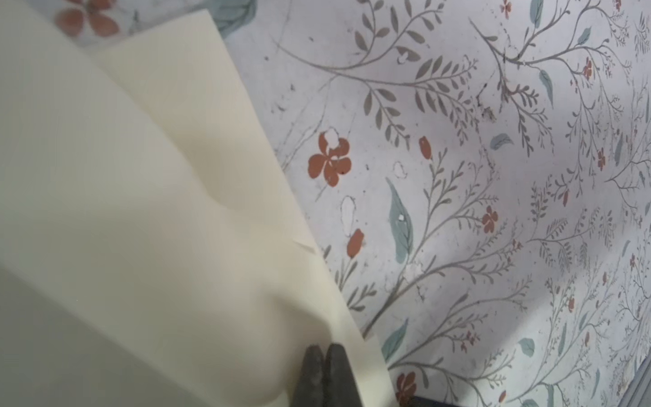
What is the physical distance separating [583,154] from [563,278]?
0.296 feet

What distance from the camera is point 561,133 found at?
203 millimetres

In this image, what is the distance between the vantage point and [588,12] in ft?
0.710

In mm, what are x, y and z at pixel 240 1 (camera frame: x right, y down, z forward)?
(-23, -50, 78)

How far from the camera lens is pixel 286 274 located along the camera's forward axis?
92 mm

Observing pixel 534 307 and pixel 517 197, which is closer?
pixel 517 197

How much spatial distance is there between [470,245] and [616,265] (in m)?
0.267

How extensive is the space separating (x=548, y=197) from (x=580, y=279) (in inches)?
3.75

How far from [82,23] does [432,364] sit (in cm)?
16.2

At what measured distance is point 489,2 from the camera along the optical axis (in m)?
0.143

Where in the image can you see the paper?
(105,201)

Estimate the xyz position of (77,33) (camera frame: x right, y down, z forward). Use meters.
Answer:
(-0.051, -0.033, 0.061)

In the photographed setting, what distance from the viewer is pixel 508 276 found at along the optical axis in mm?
175

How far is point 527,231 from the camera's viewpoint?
18.4cm

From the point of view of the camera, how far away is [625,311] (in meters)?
0.332

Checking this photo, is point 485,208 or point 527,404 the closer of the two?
point 485,208

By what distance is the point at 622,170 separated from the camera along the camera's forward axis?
0.293 meters

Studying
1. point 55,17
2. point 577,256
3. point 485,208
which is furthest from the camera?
point 577,256
